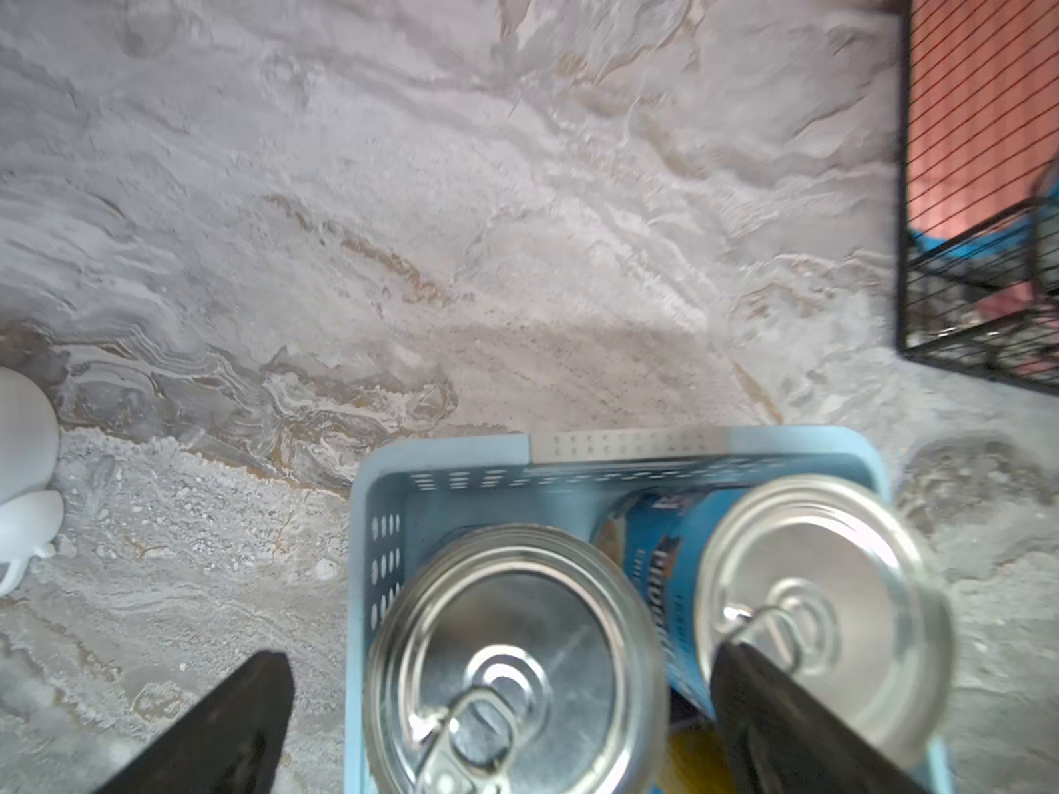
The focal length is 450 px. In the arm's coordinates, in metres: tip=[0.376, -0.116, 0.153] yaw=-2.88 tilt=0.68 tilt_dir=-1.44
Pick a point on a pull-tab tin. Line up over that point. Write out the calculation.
Pull-tab tin: at (537, 601)
Spot straight below the gripper: (492, 621)
Error right in the image ≈ 0.014 m
Error up in the image ≈ 0.005 m
Image right, in the arm's axes = (cos(yaw), sin(yaw)) = (cos(-2.88), sin(-2.88)) = (-0.966, -0.259)
Image up, in the arm's axes = (-sin(yaw), cos(yaw)) = (0.259, -0.966)
Move = error right · image right + error up · image up = 0.014 · (-0.966, -0.259) + 0.005 · (0.259, -0.966) = (-0.012, -0.008) m
New position = tip + move = (0.376, -0.116) + (-0.012, -0.008) = (0.364, -0.124) m
Length of the move = √((-0.012)² + (-0.008)²) = 0.014 m
Lined up before moving (within 0.02 m)? 0.014 < 0.02, so yes
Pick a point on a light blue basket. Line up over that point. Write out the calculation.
Light blue basket: at (443, 459)
Spot straight below the gripper: (492, 621)
Error right in the image ≈ -0.015 m
Error up in the image ≈ 0.045 m
Image right, in the arm's axes = (cos(yaw), sin(yaw)) = (cos(-2.88), sin(-2.88)) = (-0.966, -0.259)
Image up, in the arm's axes = (-sin(yaw), cos(yaw)) = (0.259, -0.966)
Move = error right · image right + error up · image up = -0.015 · (-0.966, -0.259) + 0.045 · (0.259, -0.966) = (0.026, -0.040) m
New position = tip + move = (0.376, -0.116) + (0.026, -0.040) = (0.402, -0.156) m
Length of the move = √(0.026² + (-0.040)²) = 0.048 m
Lined up before moving (within 0.02 m)? 0.048 ≥ 0.02, so no
